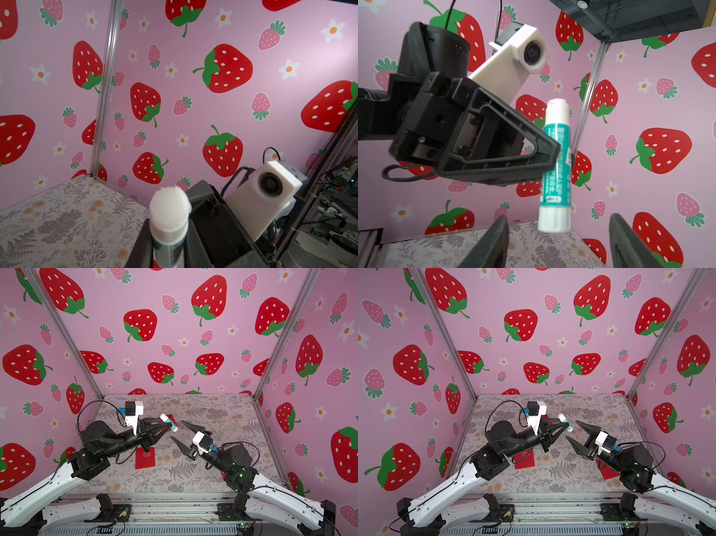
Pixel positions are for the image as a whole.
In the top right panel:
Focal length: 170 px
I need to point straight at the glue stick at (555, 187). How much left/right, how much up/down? 0.2cm to the left, then 1.5cm up.
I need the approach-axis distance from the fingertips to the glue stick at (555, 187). 1.2cm.
